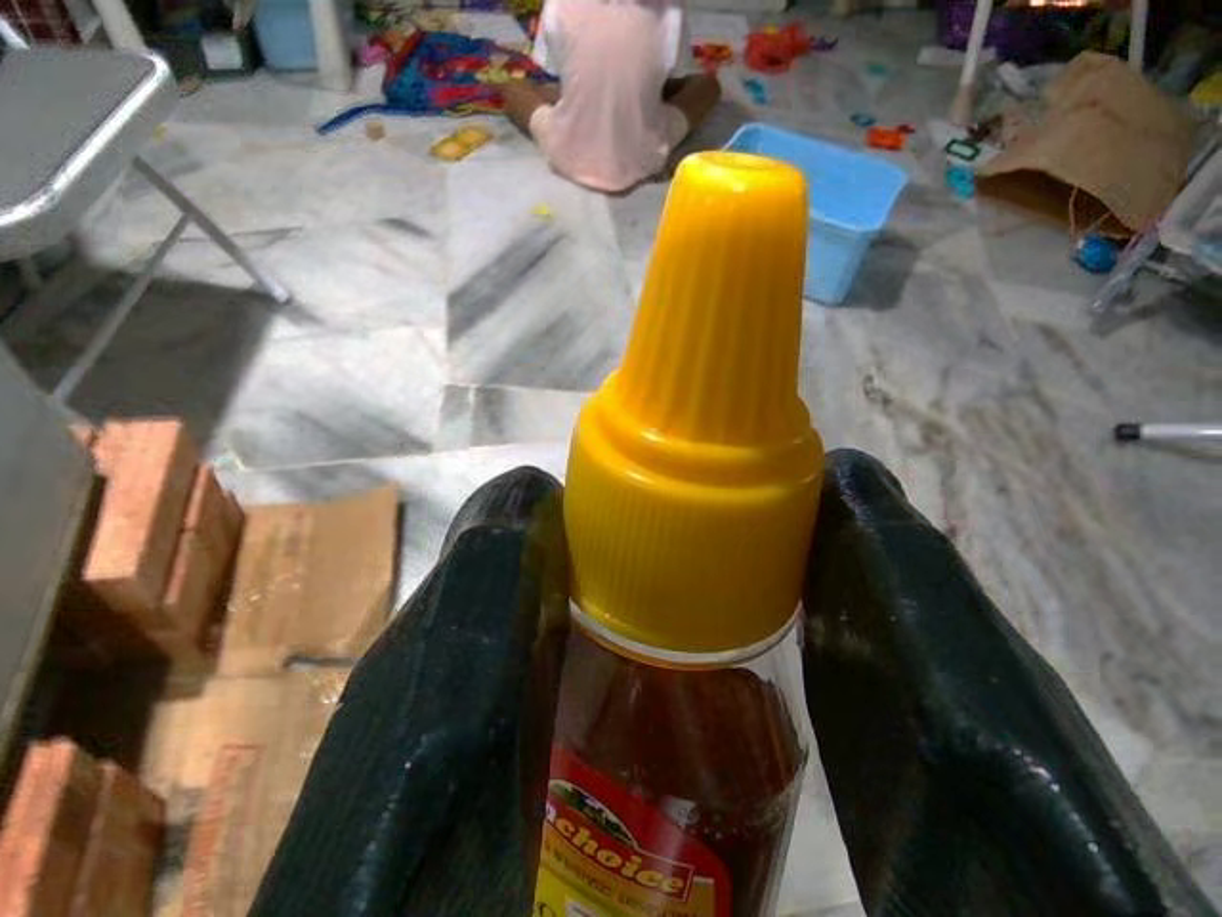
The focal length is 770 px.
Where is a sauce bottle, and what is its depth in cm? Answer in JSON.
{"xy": [697, 449], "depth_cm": 7.0}
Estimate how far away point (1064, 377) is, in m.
1.259
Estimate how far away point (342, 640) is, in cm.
87.2
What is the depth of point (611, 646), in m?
0.081
